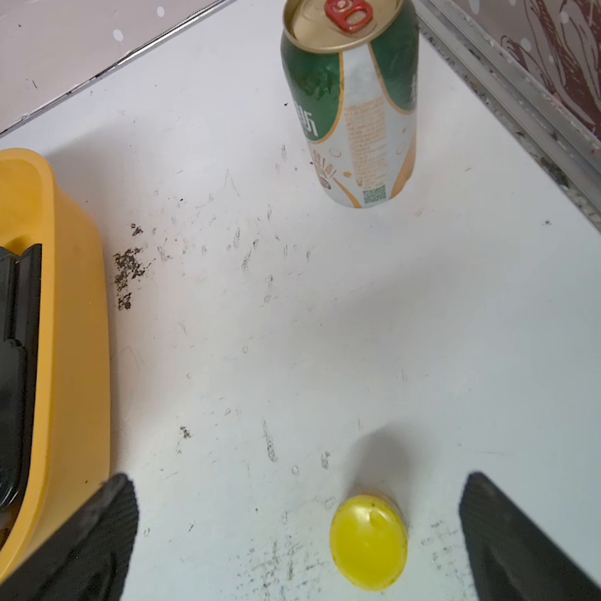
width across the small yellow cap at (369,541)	3 cm
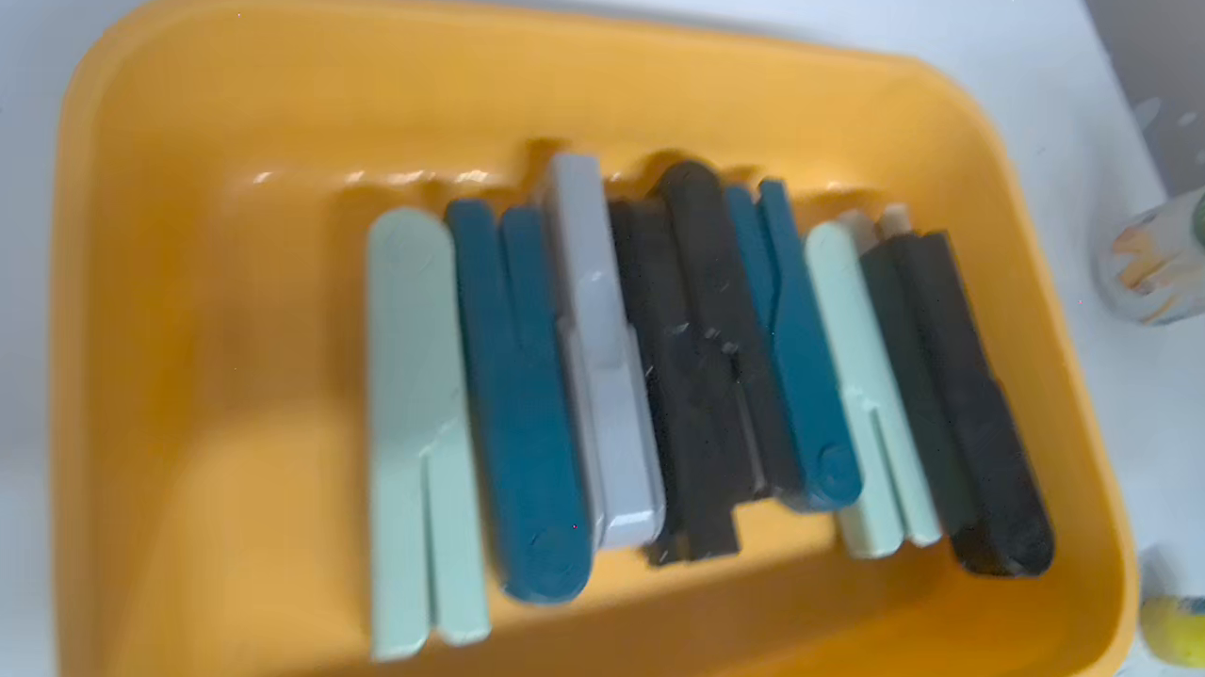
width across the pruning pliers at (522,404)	3 cm
